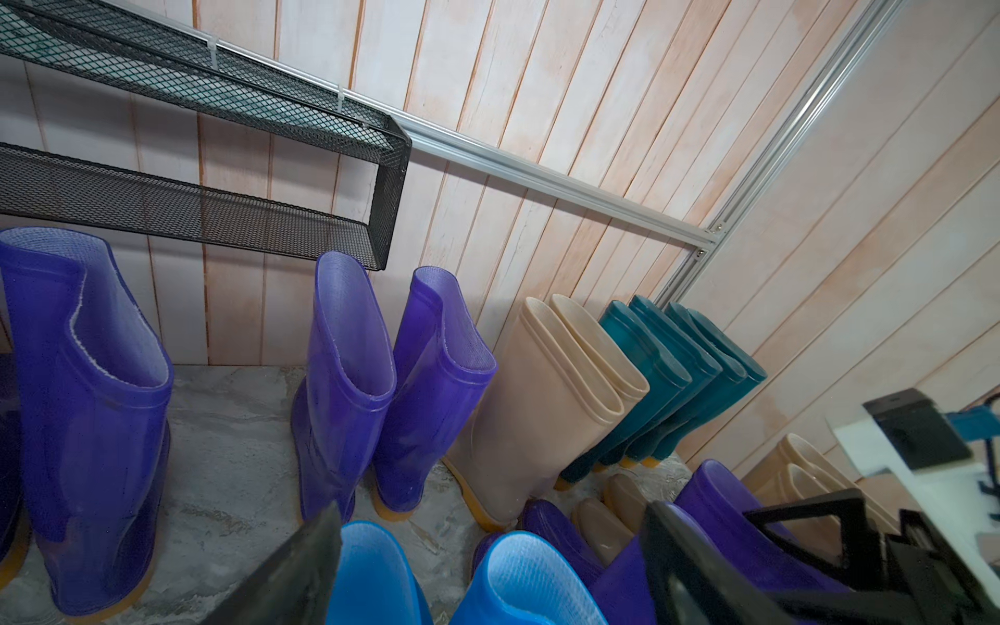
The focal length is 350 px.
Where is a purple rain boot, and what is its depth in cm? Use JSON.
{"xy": [446, 363], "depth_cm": 28.8}
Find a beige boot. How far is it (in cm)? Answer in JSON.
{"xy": [550, 407], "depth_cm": 36.0}
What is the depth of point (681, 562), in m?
0.07
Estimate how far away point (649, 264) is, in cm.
78.8
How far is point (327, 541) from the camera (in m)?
0.09
